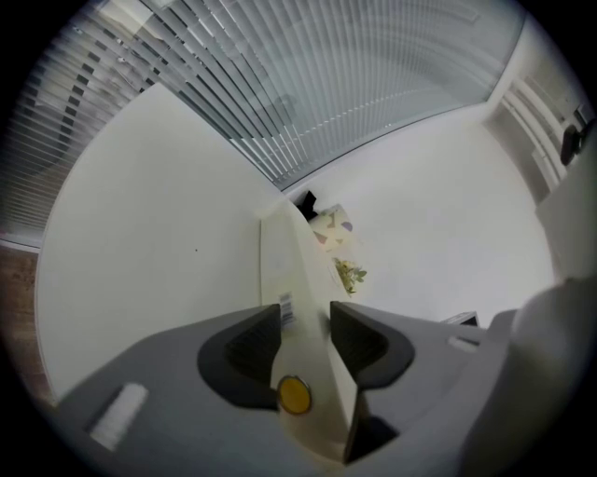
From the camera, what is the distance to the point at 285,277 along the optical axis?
12.3 cm

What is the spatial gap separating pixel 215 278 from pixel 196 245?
0.096 feet

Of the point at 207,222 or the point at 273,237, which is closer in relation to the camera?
the point at 207,222

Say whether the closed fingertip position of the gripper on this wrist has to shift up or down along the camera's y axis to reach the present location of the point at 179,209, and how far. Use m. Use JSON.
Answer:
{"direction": "up", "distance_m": 0.077}

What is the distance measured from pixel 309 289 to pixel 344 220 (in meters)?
0.484

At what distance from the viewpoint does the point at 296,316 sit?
111 mm

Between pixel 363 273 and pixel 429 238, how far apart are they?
41.6 centimetres

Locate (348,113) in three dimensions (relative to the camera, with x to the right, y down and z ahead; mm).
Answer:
(155, -400, 348)

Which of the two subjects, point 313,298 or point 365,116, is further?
point 365,116

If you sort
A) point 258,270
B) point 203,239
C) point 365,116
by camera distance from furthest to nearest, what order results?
point 365,116, point 258,270, point 203,239

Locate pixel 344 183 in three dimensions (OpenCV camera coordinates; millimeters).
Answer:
(223, -274, 655)

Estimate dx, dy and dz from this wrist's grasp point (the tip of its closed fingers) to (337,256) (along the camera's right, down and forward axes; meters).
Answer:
(0.177, 0.039, 0.569)

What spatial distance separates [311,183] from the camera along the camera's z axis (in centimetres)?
56.6

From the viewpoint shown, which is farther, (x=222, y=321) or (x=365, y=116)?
(x=365, y=116)

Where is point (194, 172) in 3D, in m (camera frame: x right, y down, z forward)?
(-0.117, -0.073, 0.126)

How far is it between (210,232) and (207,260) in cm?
2.9

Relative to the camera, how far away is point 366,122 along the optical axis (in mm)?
398

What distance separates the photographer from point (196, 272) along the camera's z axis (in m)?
0.083

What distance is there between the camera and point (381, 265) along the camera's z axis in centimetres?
62.8

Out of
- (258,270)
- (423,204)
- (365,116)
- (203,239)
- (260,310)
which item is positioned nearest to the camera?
(260,310)

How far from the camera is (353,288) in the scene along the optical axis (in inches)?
25.02

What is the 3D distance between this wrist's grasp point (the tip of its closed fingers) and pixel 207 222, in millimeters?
116

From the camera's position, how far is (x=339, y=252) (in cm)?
68.5

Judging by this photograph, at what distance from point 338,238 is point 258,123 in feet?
1.594

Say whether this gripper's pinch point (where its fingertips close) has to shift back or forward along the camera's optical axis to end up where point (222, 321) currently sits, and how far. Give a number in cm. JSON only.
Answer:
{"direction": "back", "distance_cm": 5.1}

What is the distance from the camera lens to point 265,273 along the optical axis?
0.137m

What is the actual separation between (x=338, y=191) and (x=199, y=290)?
0.732m
